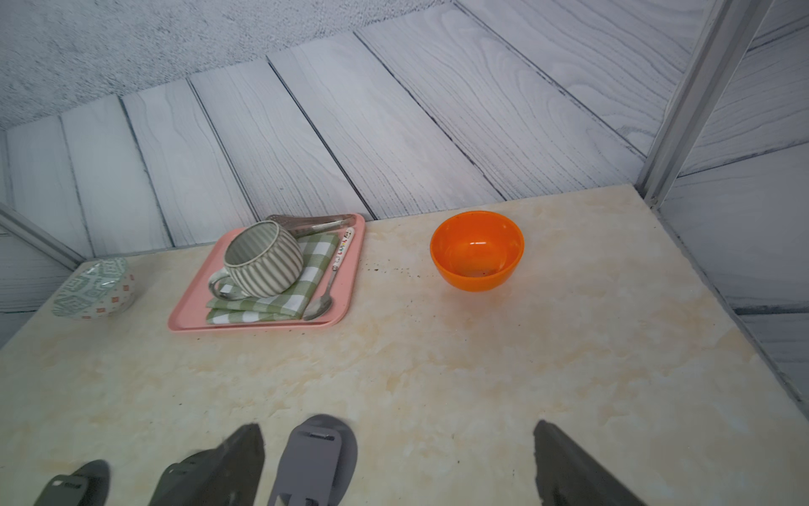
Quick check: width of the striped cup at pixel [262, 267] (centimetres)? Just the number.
12.8

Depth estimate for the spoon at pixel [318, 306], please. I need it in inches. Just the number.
15.4

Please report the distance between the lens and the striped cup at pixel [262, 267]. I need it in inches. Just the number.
14.8

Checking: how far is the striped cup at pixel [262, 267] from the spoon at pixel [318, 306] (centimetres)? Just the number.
8.7

